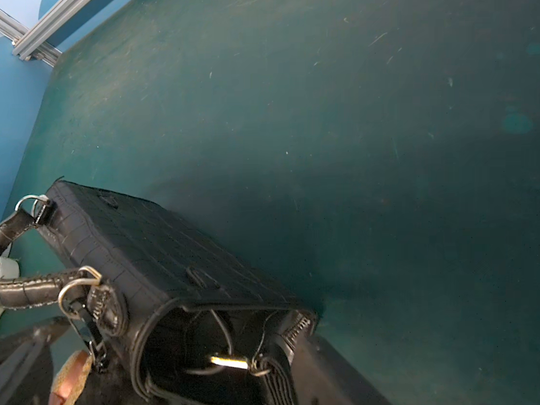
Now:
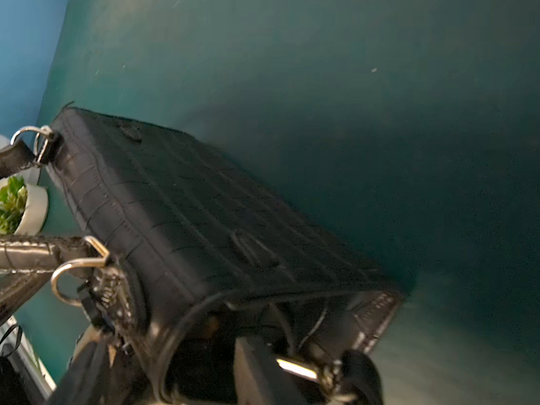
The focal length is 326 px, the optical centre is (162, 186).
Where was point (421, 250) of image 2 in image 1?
[326, 281]
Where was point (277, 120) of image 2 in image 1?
[223, 190]
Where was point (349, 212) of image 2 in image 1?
[278, 257]
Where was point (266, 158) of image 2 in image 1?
[216, 219]
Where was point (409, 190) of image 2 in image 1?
[315, 238]
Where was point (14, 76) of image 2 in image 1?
out of view
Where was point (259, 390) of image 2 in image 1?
on the gripper
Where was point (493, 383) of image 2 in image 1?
[379, 374]
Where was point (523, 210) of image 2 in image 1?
[382, 246]
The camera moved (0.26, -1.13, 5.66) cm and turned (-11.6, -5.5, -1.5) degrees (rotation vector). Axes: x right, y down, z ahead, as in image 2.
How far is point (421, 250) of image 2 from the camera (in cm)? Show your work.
Match in image 1: (326, 281)
Lens distortion: small, but non-square pixels can throw off triangulation
Depth by eye: about 16.7 cm
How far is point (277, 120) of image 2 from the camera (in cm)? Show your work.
Match in image 1: (223, 190)
Lens distortion: small
Without the rotation = (223, 190) rotated by (11.6, 5.5, 1.5) degrees = (258, 125)
Shift in x = 258 - 277 = -19 px
Pixels from centre = 258 - 162 = 96 px
Depth = (focal length * move right - pixels from centre * move ahead) / shift = (326 * 0.26 - 96 * 5.66) / (-19) = (84.76 - 543.36) / (-19) = -458.6 / (-19) = 24.1 cm
